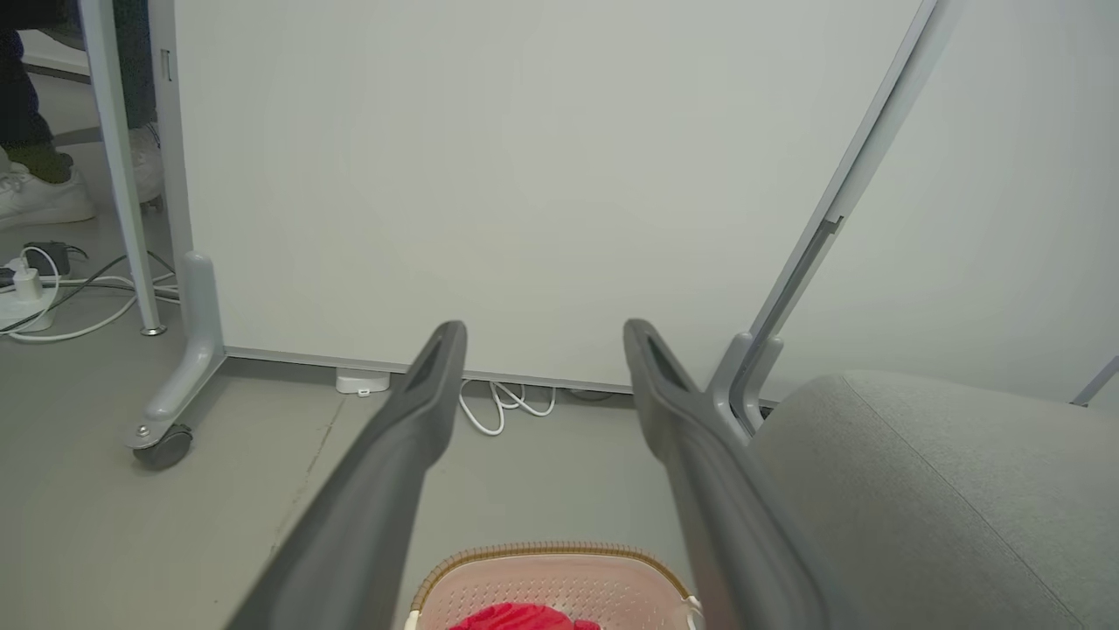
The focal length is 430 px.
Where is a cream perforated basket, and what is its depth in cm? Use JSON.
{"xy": [604, 583], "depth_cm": 48.1}
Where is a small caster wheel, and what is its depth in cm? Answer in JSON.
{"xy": [161, 456], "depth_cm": 54.4}
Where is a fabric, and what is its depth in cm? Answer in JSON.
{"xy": [946, 484], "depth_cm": 42.0}
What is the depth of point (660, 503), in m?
0.729
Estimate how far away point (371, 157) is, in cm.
57.6
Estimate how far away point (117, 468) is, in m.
0.538
